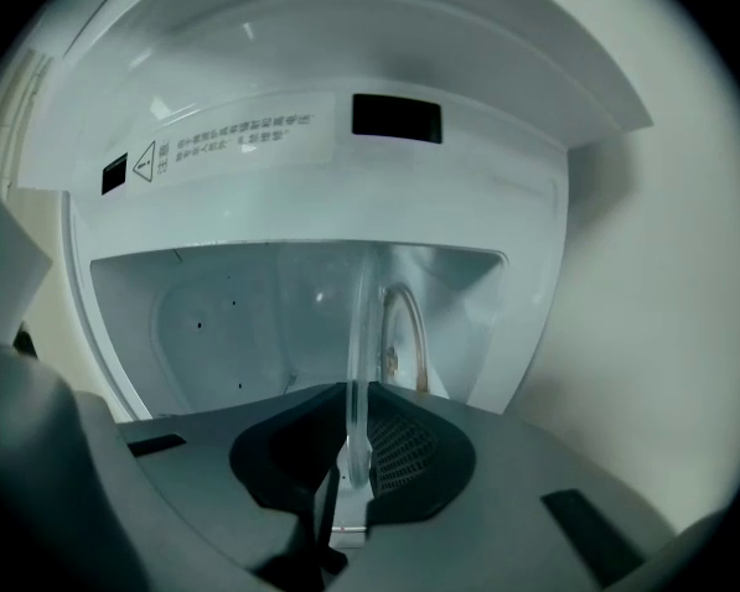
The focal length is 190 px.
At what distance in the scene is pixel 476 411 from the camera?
0.218 feet

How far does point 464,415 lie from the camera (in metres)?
0.065

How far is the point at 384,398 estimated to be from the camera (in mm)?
88

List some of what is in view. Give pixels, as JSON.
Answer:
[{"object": "ring", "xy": [404, 338]}, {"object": "plate", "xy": [360, 333]}]

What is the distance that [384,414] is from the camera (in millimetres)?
87

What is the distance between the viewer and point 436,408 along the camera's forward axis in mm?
73

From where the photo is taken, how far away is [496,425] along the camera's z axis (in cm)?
5.5

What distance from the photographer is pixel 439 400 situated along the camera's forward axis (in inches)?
3.15
